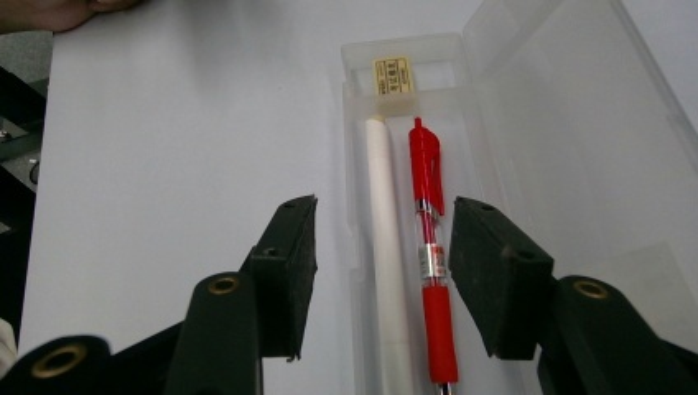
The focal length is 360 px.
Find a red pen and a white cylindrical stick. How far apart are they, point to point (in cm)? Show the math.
Red pen: at (425, 147), depth: about 19.0 cm
White cylindrical stick: at (394, 333), depth: about 15.8 cm
Difference across the image: about 8.9 cm
Depth difference = 19.0 - 15.8 = 3.2 cm
Distance = sqrt(difference across the image^2 + depth difference^2) = sqrt(8.9^2 + 3.2^2) = 9.5 cm
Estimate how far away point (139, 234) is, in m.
0.198
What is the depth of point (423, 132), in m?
0.193
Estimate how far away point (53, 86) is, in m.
0.257
